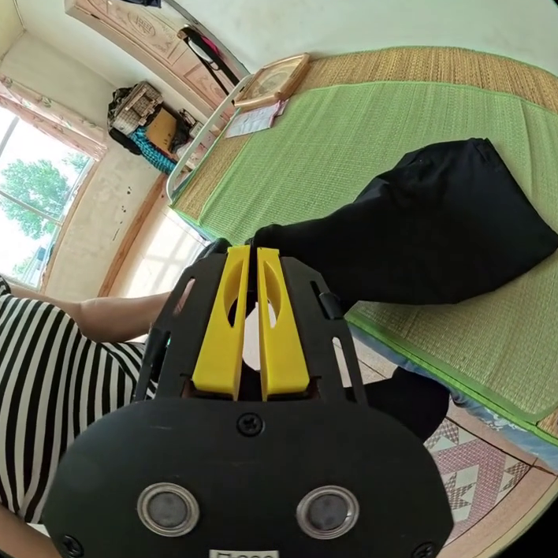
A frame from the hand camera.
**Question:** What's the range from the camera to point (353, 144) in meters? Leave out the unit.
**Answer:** 0.59

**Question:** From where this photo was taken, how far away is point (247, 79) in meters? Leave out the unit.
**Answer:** 1.00

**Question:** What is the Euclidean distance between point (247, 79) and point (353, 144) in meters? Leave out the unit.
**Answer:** 0.99

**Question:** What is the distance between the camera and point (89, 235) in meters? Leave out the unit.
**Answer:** 2.62

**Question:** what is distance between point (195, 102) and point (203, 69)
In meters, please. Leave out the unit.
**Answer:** 0.65

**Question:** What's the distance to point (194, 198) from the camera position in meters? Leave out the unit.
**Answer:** 1.00

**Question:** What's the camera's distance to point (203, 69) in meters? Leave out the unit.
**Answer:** 1.24

